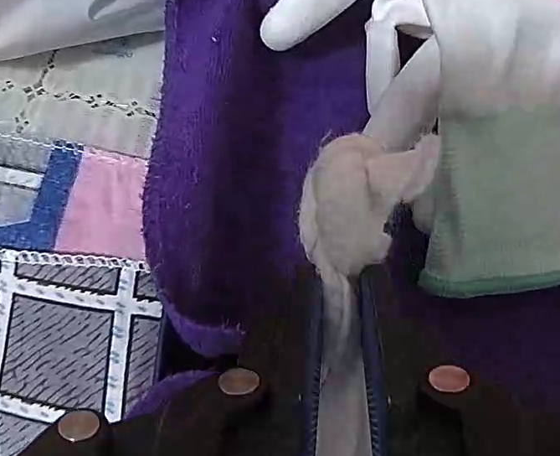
Input: Which one is more in the foreground, the surface at 286,134 or the surface at 444,429?
Output: surface at 444,429
Input: Between the surface at 368,304 and the surface at 402,103, which is at greater depth?
Output: surface at 402,103
Input: Give the depth of the surface at 95,227 relative to the camera. Report lengths in cm.
Output: 16.5
Input: Depth reading at the surface at 486,246? Report lengths in cm.
Output: 15.2
Input: Compute the norm of the vector from the surface at 444,429 to the surface at 286,134. Report lengths in cm.
Output: 12.1
